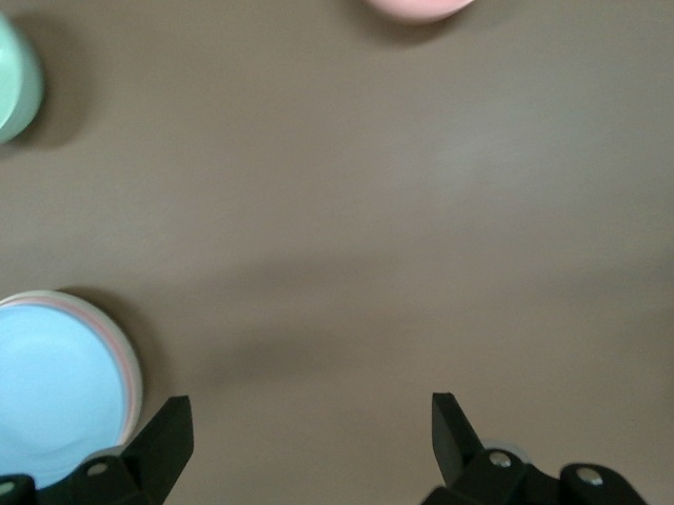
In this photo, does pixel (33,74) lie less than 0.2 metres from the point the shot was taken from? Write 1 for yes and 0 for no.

0

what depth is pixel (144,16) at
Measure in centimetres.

The depth is 39.8 centimetres.

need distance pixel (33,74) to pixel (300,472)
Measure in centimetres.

approx 47.3 centimetres

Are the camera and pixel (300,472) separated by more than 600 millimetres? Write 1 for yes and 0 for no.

0

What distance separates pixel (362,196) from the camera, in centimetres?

40.0 centimetres.

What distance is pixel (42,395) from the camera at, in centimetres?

About 41.4 centimetres.

